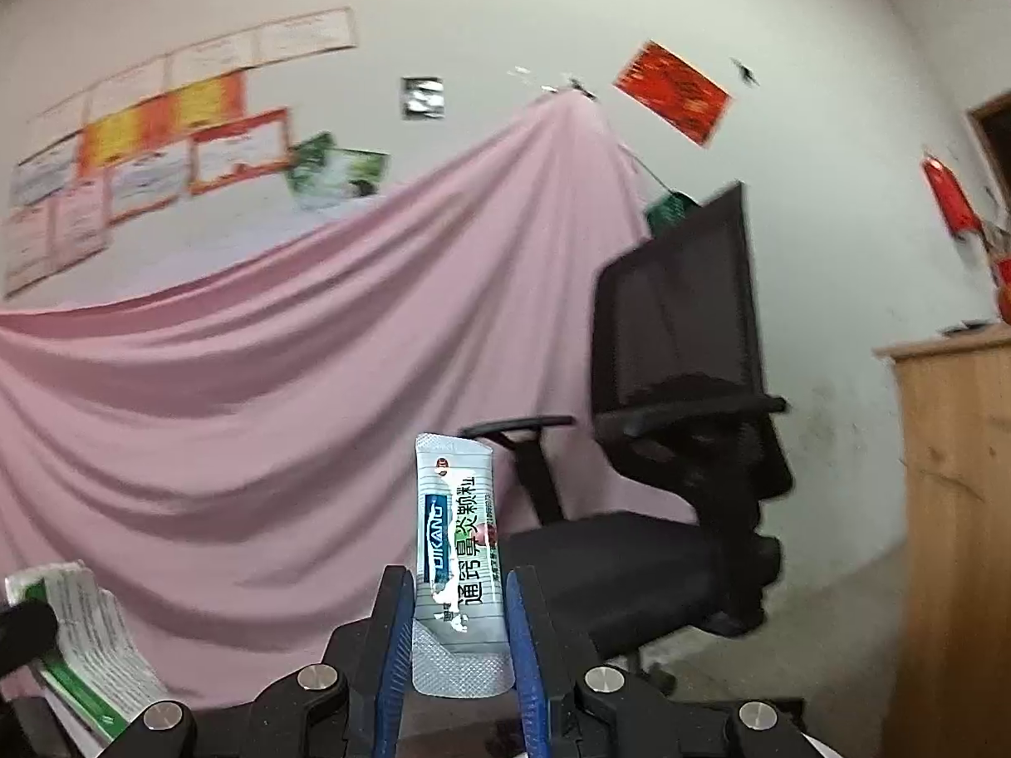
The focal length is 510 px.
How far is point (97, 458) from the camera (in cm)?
96.8
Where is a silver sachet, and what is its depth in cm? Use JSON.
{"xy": [462, 550], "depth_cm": 13.0}
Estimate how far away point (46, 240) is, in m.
1.013
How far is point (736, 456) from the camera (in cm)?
46.0
